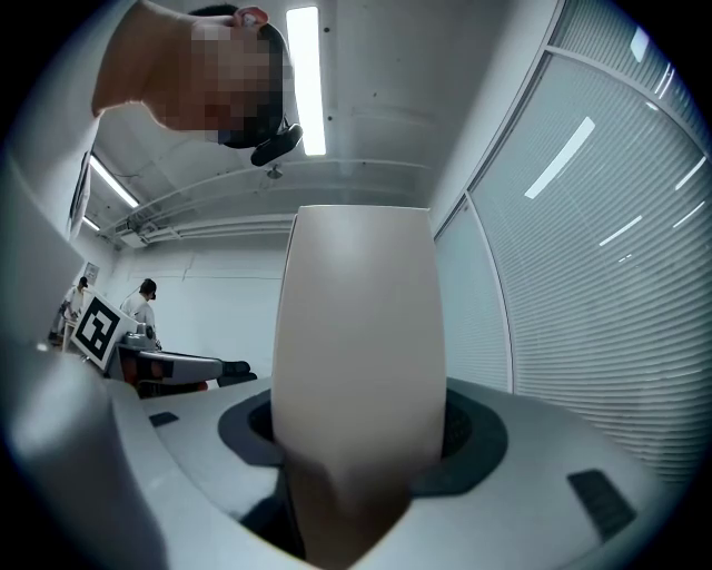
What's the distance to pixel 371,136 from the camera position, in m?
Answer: 1.718 meters.
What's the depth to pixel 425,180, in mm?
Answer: About 1791 millimeters from the camera.
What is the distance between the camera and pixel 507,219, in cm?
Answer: Somewhere near 71.4 centimeters.
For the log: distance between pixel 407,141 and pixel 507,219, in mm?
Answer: ~1804 millimeters
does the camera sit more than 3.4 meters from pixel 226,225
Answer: No.
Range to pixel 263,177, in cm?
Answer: About 225.2 centimeters from the camera.
